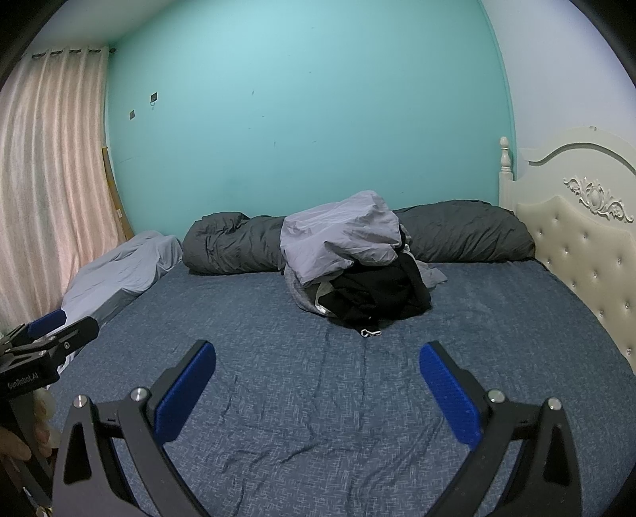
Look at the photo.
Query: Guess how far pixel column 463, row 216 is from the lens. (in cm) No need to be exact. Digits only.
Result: 94
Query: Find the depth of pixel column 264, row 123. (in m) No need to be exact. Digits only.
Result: 1.13
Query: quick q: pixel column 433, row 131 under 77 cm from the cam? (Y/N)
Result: N
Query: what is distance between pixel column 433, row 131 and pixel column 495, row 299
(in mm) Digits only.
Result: 892
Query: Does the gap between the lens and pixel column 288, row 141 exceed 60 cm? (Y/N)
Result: Y
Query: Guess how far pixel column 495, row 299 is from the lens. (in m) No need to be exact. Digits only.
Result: 0.69
